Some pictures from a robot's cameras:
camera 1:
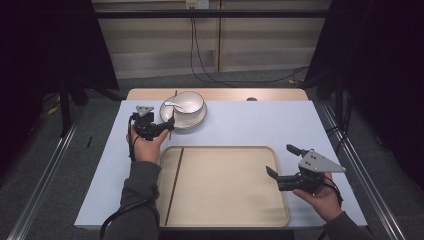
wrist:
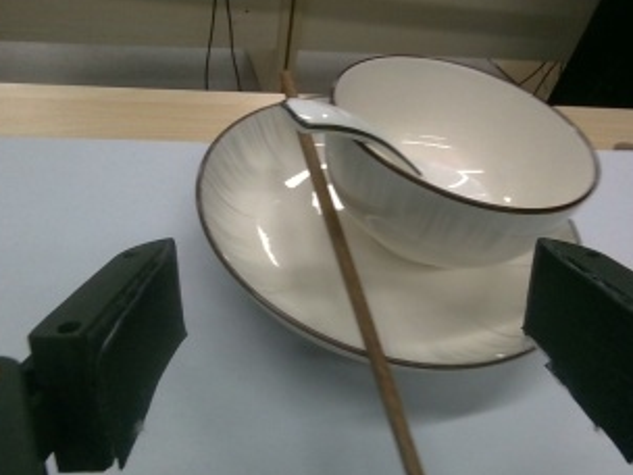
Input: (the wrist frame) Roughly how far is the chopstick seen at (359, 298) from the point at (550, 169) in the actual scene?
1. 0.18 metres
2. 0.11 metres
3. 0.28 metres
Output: 2
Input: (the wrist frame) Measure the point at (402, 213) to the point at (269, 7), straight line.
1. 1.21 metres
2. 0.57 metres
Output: 1
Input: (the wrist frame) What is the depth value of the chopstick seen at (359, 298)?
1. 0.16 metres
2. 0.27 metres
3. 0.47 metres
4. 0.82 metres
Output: 1
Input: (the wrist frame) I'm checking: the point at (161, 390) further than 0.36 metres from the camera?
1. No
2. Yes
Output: 1
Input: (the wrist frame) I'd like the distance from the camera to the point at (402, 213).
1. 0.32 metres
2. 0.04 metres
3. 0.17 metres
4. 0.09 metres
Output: 3
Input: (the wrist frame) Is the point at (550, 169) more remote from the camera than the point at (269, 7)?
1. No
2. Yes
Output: 1
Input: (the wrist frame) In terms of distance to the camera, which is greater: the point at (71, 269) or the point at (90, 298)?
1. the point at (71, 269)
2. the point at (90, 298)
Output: 1
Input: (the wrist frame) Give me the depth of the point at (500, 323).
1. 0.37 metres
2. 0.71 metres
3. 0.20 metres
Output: 3
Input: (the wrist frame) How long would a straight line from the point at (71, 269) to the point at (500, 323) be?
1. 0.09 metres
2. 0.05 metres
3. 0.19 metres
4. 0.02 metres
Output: 3
